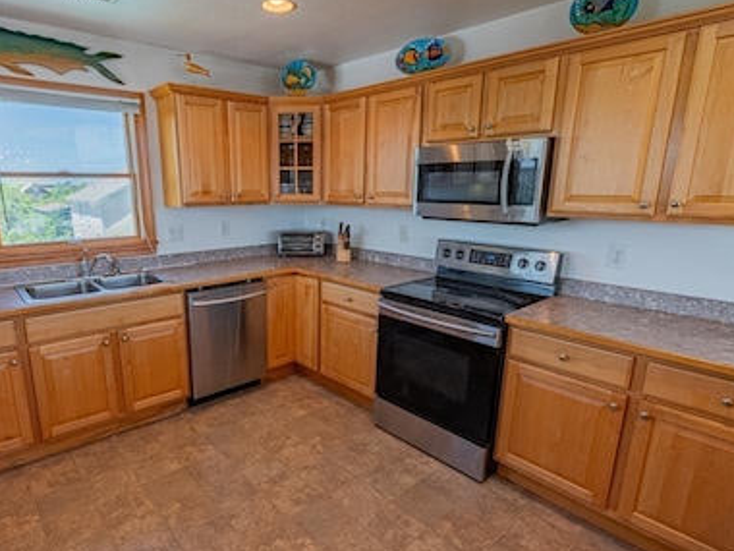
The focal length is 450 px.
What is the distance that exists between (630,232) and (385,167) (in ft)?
4.69

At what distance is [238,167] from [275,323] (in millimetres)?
1191

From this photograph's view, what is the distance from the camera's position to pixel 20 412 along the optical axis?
2160 millimetres

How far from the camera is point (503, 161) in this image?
8.11ft

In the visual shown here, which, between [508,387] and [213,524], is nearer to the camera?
[213,524]

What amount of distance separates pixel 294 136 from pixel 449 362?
6.76 ft

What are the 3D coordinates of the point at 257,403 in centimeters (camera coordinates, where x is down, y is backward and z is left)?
(91, -311, 81)

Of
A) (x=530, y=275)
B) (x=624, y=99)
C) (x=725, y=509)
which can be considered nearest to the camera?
(x=725, y=509)

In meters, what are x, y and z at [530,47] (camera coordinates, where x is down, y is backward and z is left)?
(-1.20, -2.61, -0.83)

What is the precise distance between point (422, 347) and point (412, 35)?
202 cm

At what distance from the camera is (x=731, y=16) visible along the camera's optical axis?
76.2 inches

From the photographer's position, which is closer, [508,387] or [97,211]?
[508,387]

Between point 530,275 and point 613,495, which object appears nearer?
point 613,495

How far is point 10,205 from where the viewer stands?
253cm

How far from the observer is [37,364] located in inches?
86.6

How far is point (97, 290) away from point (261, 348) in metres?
1.18

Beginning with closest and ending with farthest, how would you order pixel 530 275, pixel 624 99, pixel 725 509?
pixel 725 509 → pixel 624 99 → pixel 530 275

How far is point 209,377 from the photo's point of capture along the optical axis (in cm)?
298

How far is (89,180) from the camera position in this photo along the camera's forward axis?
287cm

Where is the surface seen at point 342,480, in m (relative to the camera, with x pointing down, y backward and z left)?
(1.09, -2.36, 0.15)

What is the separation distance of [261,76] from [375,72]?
3.09 ft

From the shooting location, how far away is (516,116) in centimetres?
248

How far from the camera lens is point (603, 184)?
2.28 meters
